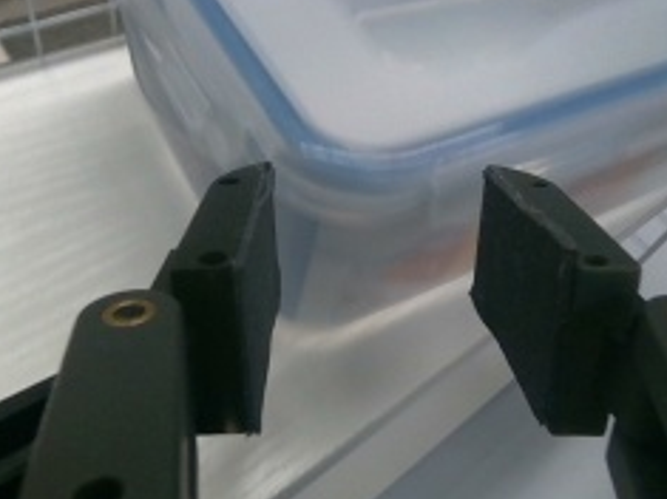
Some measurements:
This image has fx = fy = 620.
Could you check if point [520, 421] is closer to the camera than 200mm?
No
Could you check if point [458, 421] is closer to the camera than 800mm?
Yes
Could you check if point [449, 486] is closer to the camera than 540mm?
Yes
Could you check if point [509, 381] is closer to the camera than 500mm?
Yes
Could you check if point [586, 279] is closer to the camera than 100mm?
Yes
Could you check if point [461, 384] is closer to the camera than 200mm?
No
